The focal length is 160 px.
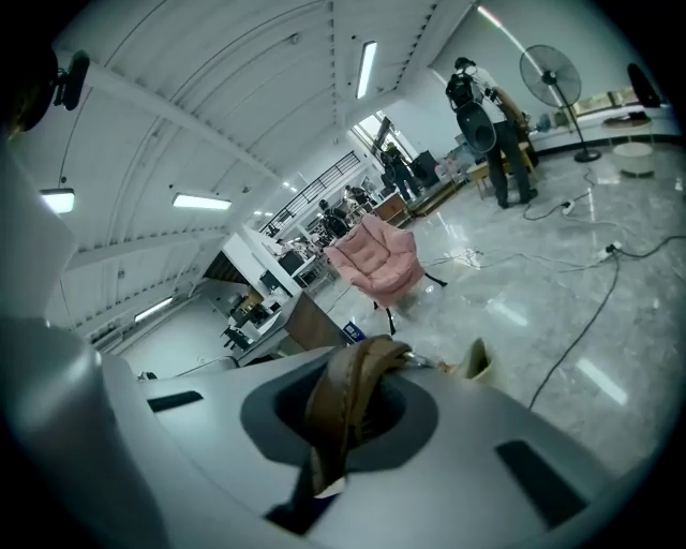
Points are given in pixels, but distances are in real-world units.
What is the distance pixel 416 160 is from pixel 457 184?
1355 millimetres

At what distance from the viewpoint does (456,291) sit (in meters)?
1.11

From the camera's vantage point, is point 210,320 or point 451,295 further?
point 210,320

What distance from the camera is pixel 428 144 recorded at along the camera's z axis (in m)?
3.33

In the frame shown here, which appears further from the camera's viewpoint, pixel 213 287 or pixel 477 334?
pixel 213 287

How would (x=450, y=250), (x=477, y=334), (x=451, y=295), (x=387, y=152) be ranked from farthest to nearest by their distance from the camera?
1. (x=387, y=152)
2. (x=450, y=250)
3. (x=451, y=295)
4. (x=477, y=334)

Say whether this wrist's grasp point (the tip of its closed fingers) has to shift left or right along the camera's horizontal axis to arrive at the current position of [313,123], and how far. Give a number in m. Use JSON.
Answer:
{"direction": "left", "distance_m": 0.595}

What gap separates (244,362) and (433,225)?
2.90 m

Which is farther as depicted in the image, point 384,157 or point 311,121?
point 384,157

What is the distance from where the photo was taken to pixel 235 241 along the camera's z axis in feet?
12.67

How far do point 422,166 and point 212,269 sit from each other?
682.4 cm

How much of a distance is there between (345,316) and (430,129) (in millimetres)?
4644

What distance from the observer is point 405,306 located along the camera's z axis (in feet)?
4.65

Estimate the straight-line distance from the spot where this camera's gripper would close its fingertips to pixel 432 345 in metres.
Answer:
1.07

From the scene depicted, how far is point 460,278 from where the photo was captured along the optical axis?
1178 mm

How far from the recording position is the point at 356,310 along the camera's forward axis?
200.7 centimetres

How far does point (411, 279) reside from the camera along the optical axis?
3.818ft

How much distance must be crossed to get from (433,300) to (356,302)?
112.5cm

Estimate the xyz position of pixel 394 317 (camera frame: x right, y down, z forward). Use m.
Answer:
(0.457, 0.422, 1.400)

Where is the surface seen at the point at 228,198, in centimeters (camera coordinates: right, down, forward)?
(-232.4, -145.8, 269.6)

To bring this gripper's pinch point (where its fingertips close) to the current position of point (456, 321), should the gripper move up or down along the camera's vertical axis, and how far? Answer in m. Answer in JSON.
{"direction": "down", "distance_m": 0.276}

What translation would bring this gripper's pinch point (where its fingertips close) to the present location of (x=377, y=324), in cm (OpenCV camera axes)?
(32.5, 45.2, 137.5)

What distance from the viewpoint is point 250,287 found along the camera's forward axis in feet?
13.79

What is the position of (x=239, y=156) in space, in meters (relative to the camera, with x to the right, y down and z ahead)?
(-1.551, -1.708, 1.848)

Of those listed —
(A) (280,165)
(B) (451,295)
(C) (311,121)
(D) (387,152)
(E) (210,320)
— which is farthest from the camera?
(E) (210,320)

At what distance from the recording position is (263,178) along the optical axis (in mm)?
2991

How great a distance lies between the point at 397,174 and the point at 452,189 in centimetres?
158.3
